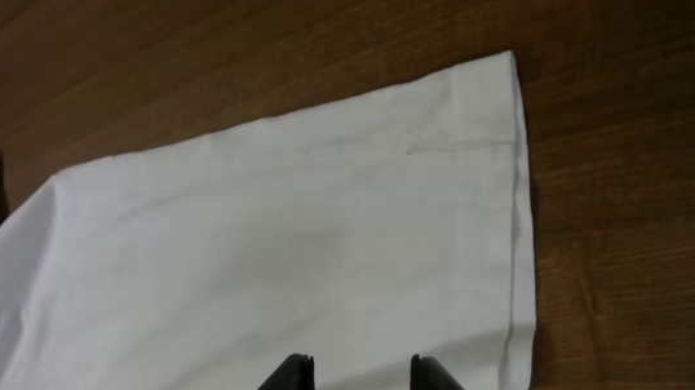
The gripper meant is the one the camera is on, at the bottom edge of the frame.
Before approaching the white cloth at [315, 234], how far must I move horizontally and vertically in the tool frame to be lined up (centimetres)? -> 2.5cm to the left; 2.6cm down
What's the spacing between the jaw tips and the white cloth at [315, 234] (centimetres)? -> 13.0cm
